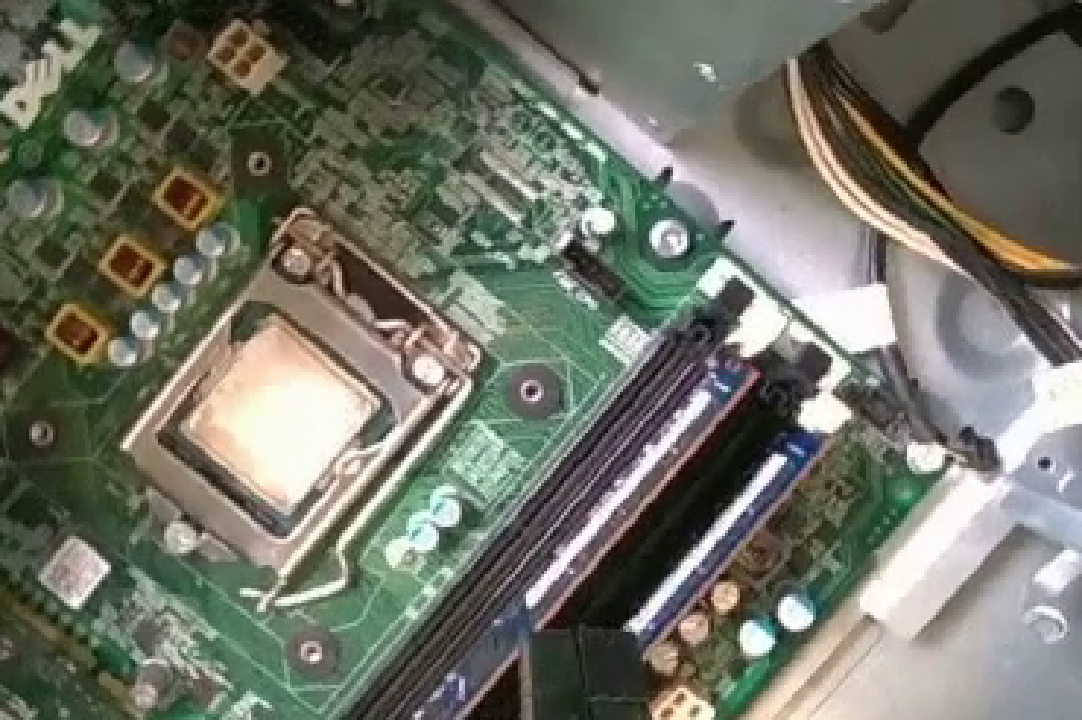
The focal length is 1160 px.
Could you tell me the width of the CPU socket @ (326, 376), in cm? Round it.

7 cm.

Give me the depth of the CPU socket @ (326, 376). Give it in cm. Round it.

24 cm.

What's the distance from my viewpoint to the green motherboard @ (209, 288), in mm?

245 mm.

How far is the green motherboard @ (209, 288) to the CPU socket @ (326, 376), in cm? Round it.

3 cm.

